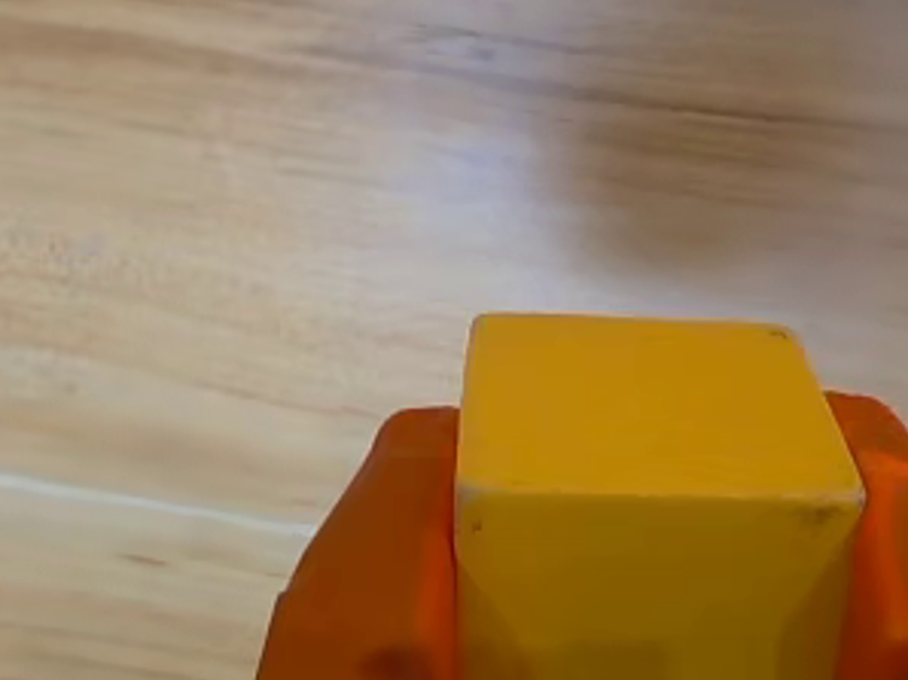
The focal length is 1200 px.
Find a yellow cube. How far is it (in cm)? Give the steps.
Position in the image: (656, 471)
Edge pixels: (458, 519), (851, 536)
Size in the image = sqrt((851 - 458)**2 + (536 - 519)**2) = 393 px
Actual size ~ 3.8 cm
Depth = focal length * actual size / size in the image = 1200 * 3.8 / 393 = 11.6 cm
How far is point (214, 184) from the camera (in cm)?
21.6
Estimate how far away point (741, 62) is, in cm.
19.9
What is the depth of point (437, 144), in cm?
20.9
